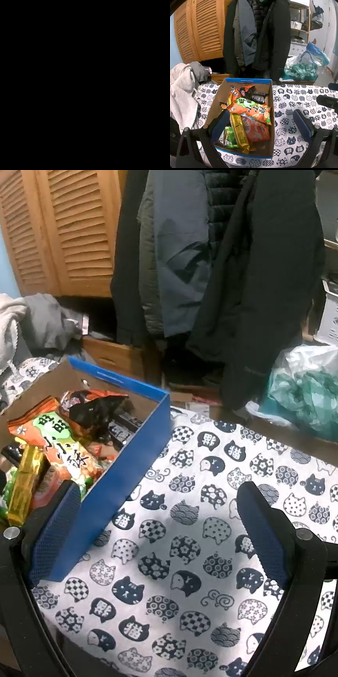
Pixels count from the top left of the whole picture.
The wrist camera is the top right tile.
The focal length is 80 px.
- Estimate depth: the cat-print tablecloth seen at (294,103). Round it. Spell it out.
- Thirty-six centimetres.
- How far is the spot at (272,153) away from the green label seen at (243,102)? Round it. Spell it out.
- Eighteen centimetres.
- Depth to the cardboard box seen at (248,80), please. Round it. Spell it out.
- Thirty-six centimetres.
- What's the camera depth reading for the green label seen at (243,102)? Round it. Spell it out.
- Twenty-four centimetres.
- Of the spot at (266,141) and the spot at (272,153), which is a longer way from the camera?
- The spot at (266,141).
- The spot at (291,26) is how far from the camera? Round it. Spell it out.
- Fifty-nine centimetres.
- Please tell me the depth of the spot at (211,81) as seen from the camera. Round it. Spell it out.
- Eighty-eight centimetres.
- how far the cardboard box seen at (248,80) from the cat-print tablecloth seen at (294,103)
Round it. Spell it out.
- Twenty-six centimetres.
